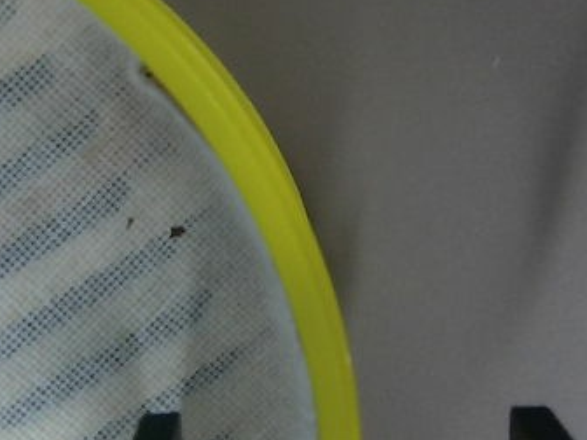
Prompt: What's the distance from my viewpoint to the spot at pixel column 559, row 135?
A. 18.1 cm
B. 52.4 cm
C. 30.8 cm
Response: A.

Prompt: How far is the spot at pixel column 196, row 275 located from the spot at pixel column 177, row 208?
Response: 1.5 cm

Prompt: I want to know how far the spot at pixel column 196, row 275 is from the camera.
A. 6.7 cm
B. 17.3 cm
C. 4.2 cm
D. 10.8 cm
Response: B.

